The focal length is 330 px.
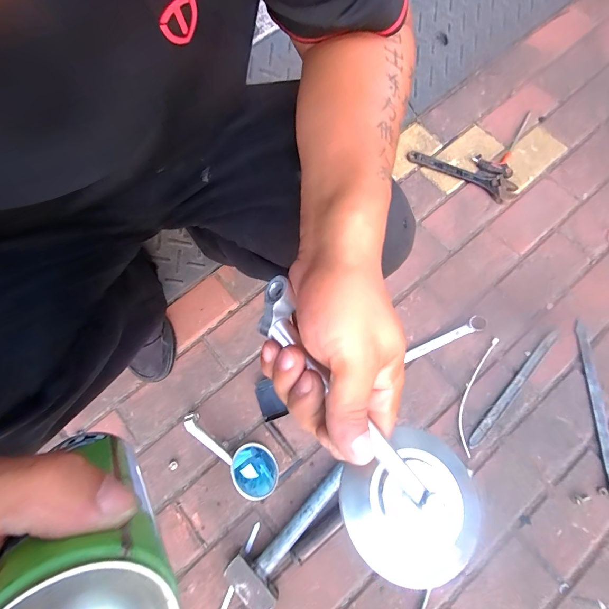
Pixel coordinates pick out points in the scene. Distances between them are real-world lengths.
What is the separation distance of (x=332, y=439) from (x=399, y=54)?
0.911 ft

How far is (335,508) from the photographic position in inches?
21.31

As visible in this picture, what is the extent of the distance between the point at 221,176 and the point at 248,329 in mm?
364

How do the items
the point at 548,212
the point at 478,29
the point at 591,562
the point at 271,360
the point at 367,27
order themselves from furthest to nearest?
the point at 478,29
the point at 548,212
the point at 591,562
the point at 367,27
the point at 271,360

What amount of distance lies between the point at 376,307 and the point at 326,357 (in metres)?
0.04

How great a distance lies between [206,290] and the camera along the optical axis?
2.223 ft

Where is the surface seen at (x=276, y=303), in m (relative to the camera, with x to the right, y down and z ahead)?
(-0.018, -0.001, 0.208)

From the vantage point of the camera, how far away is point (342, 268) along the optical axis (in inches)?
6.70

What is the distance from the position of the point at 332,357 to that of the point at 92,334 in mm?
288

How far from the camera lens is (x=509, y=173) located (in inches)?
28.37

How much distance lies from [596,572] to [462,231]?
61.4 centimetres

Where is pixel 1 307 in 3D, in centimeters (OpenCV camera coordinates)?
(-23.9, 0.3, 25.9)

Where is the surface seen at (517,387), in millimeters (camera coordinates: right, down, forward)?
(386, 151, 595)

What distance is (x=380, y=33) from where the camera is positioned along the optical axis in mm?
247

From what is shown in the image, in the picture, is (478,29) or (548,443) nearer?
(548,443)

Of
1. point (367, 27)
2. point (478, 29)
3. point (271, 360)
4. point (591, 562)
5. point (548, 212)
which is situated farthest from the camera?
point (478, 29)

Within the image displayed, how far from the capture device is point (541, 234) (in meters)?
0.69

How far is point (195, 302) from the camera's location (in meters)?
0.67

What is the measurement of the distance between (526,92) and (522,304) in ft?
1.80

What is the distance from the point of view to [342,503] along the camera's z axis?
20.2 cm

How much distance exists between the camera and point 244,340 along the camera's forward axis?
2.099ft

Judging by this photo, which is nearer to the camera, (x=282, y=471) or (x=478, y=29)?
(x=282, y=471)
